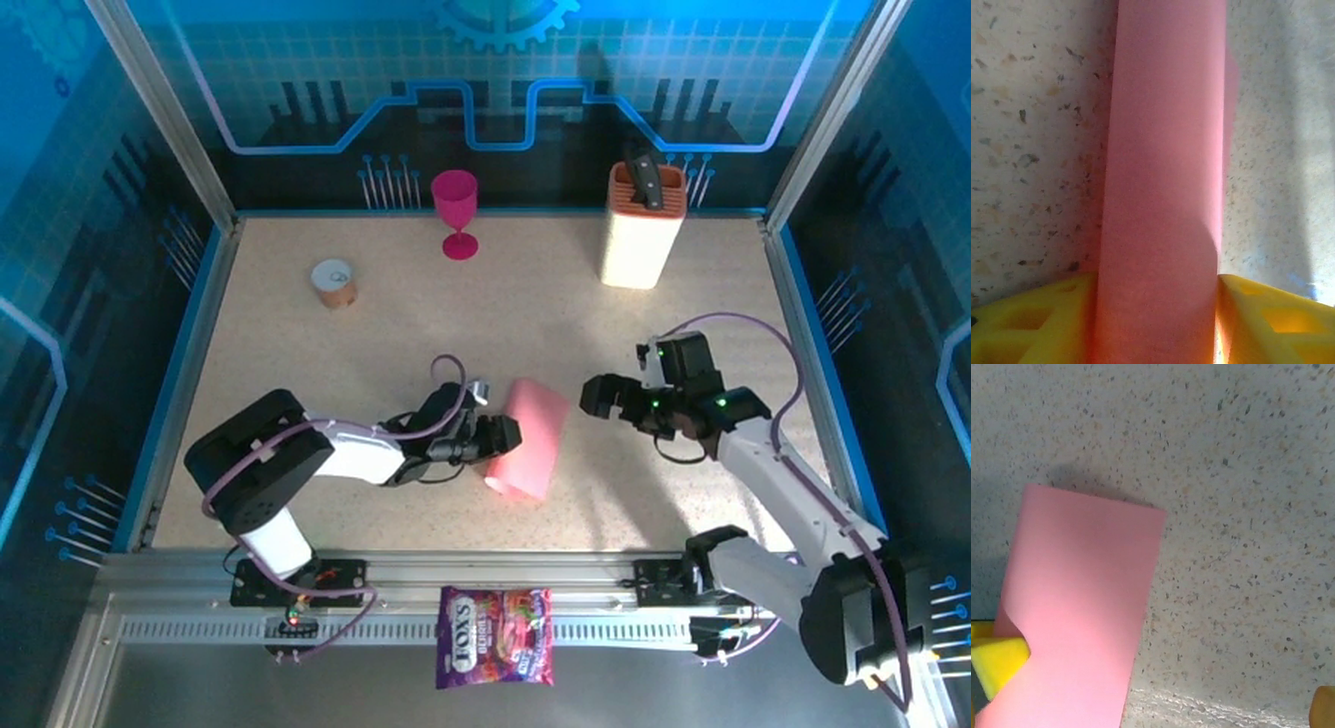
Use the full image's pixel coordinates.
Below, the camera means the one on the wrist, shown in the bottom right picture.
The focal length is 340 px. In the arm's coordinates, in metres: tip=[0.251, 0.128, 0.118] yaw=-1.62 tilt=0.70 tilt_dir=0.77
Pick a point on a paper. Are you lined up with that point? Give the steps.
Paper: at (1081, 626)
Going straight down, the gripper lands at: (1245, 640)
Error right in the image ≈ -0.095 m
Error up in the image ≈ 0.003 m
Image right, in the arm's axes = (cos(yaw), sin(yaw)) = (cos(-1.62), sin(-1.62)) = (-0.049, -0.999)
Image up, in the arm's axes = (-sin(yaw), cos(yaw)) = (0.999, -0.049)
Move = error right × image right + error up × image up = -0.095 × (-0.049, -0.999) + 0.003 × (0.999, -0.049) = (0.008, 0.095) m
New position = tip + move = (0.251, 0.128) + (0.008, 0.095) = (0.259, 0.223) m
Length of the move = √(0.008² + 0.095²) = 0.095 m
Lined up (within 0.02 m)? 0.095 ≥ 0.02, so no
